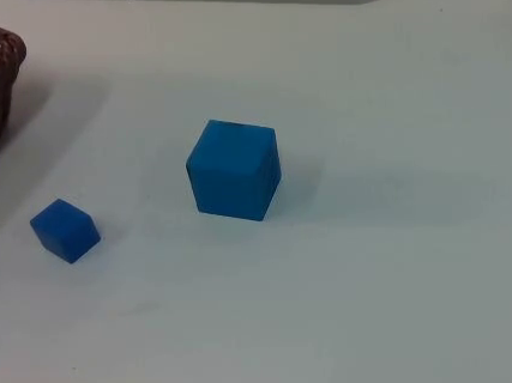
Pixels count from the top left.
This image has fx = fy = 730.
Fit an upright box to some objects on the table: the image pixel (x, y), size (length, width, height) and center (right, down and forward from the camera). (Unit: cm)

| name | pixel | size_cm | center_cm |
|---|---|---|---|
| blue cube | [65, 230] | [3.2, 3.1, 2.9] | [-12.9, 3.3, 53.2] |
| blue cube | [234, 169] | [5.2, 4.8, 5.1] | [-1.1, -1.1, 53.9] |

